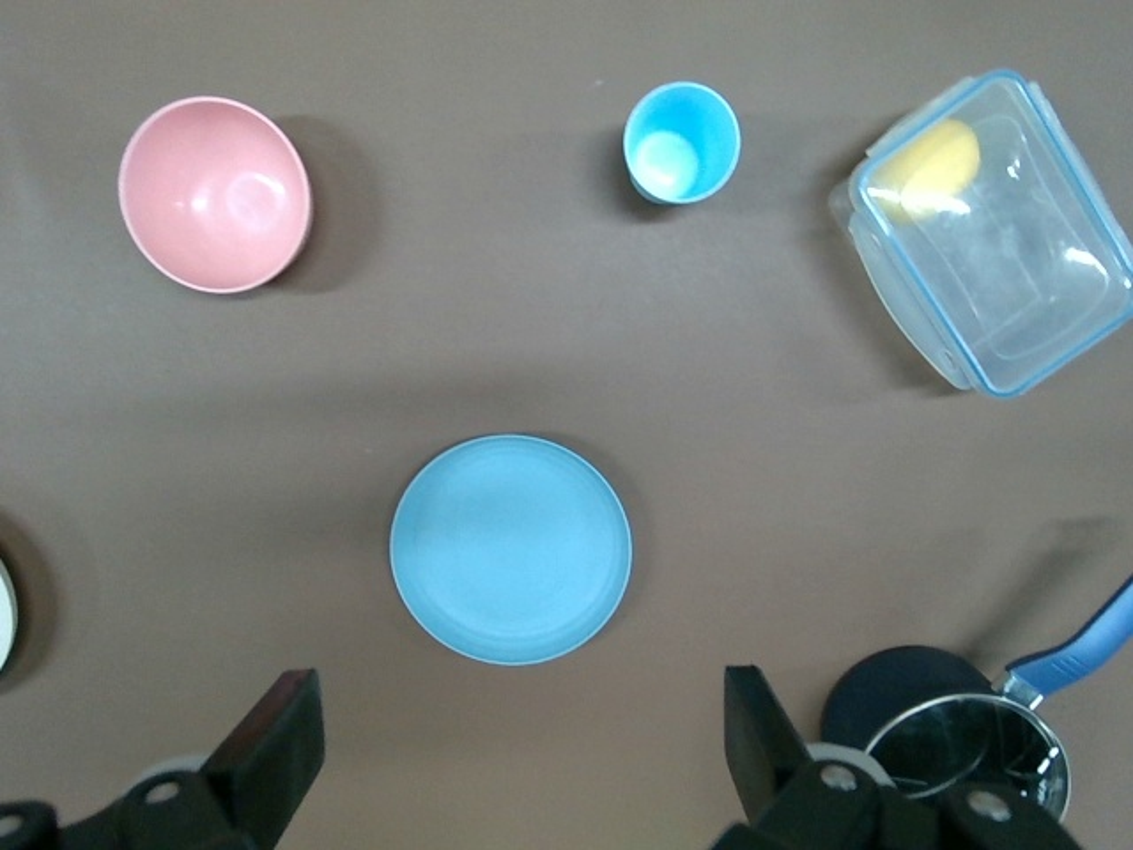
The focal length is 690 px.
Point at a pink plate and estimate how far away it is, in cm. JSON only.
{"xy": [215, 190], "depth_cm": 52.3}
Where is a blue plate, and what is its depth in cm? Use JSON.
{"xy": [508, 540], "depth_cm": 58.6}
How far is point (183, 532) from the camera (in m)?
0.59
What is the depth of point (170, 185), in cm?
50.9
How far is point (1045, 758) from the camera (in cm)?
53.3
